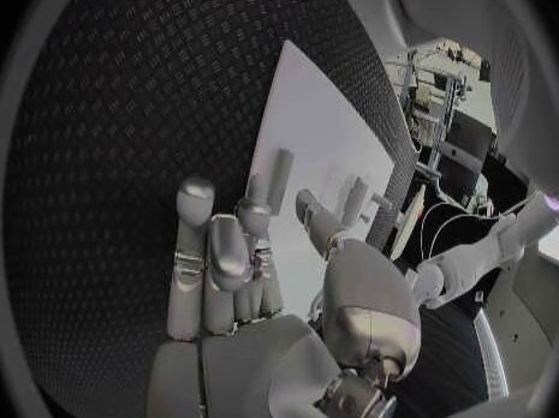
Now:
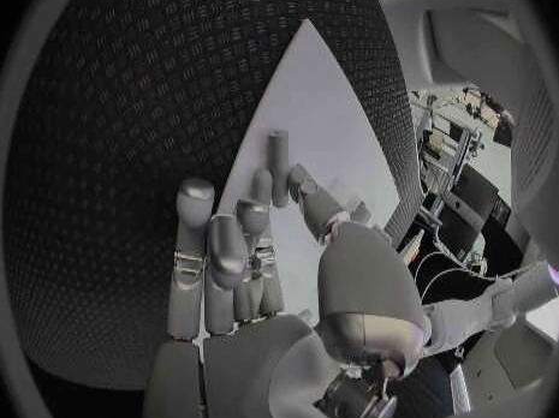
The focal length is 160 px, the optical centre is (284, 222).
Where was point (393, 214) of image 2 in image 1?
[391, 179]
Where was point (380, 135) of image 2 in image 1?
[367, 116]
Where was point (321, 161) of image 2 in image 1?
[319, 156]
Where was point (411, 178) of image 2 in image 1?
[402, 142]
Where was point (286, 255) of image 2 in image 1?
[301, 242]
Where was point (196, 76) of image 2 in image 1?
[208, 119]
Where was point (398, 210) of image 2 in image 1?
[395, 175]
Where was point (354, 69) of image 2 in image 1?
[334, 69]
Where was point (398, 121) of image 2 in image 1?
[381, 99]
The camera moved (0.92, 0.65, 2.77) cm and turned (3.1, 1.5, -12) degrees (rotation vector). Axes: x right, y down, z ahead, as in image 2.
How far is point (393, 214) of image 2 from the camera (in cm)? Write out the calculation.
In image 1: (391, 179)
Lens distortion: too large to triangulate
Depth ≈ 36.7 cm
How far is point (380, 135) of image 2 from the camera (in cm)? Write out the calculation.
In image 1: (367, 116)
Lens distortion: too large to triangulate
Depth ≈ 18.3 cm
